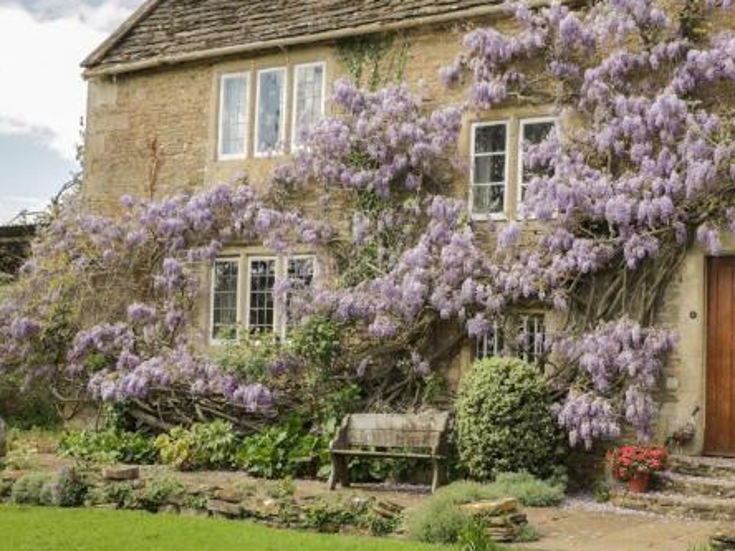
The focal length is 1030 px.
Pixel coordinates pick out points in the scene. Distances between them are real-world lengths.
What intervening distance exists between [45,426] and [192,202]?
435cm

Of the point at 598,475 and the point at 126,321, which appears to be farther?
the point at 126,321

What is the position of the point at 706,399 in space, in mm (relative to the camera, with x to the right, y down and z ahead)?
(3828, 1402, 11328)

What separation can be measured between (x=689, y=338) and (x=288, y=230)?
5.76 metres

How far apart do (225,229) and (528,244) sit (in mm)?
4960

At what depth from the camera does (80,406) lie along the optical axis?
1616 cm

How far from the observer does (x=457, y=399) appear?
12.0 m

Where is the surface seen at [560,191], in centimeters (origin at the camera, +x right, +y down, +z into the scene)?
(226, -98, 1194)

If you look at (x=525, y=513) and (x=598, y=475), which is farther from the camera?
(x=598, y=475)

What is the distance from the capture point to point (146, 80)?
16942 mm

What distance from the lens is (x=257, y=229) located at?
1475cm

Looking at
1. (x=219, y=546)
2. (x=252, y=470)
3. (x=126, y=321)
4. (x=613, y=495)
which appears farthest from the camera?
(x=126, y=321)

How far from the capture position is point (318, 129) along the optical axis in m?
14.3

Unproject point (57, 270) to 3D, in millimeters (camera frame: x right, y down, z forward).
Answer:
(-4632, -54, 16200)

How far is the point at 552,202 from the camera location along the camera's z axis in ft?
39.3

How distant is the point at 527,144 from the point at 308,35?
3952 mm

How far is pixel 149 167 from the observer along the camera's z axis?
16.6 m

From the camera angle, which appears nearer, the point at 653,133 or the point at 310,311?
the point at 653,133

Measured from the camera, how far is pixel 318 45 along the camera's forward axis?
49.9 feet

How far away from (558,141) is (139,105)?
7491mm

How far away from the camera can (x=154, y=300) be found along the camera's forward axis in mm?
15929

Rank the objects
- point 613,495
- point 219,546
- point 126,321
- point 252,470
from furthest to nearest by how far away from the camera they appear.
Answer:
point 126,321, point 252,470, point 613,495, point 219,546

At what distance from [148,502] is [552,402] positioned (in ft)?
14.6
